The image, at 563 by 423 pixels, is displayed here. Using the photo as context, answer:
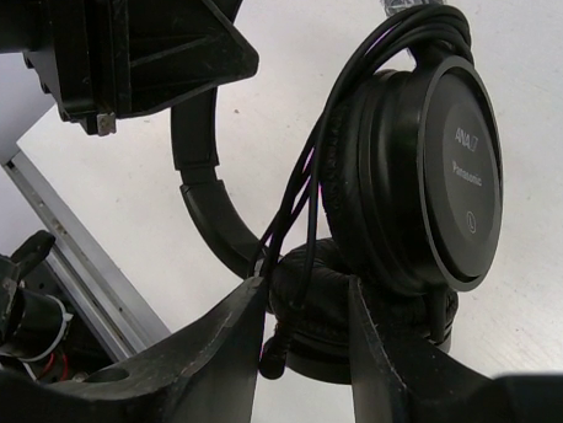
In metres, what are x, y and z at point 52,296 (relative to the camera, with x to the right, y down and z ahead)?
(-0.228, 0.086, 0.497)

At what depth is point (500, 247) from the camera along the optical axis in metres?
0.372

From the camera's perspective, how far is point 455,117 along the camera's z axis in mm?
140

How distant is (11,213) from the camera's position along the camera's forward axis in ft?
2.019

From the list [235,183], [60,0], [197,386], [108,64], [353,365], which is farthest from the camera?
[235,183]

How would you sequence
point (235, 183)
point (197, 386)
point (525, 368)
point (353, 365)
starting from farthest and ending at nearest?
1. point (235, 183)
2. point (525, 368)
3. point (353, 365)
4. point (197, 386)

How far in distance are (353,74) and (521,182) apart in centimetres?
31.1

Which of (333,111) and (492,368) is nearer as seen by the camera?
(333,111)

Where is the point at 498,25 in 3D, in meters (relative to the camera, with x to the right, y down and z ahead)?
(0.215, -0.185, 0.466)

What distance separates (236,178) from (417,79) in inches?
15.05

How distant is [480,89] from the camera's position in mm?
152

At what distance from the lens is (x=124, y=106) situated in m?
0.195

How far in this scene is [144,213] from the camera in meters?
0.534

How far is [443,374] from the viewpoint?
74 millimetres

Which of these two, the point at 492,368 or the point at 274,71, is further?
the point at 274,71

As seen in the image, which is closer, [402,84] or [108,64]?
[402,84]

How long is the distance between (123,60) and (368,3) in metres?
0.432

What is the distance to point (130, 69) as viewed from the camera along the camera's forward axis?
20.1 cm

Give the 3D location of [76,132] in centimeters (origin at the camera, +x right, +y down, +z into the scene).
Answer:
(-25.7, -9.9, 63.7)

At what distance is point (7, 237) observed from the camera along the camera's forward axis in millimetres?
598

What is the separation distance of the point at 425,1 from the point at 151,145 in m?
0.466

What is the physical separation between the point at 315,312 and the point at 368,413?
0.066 m

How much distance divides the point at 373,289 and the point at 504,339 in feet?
0.841
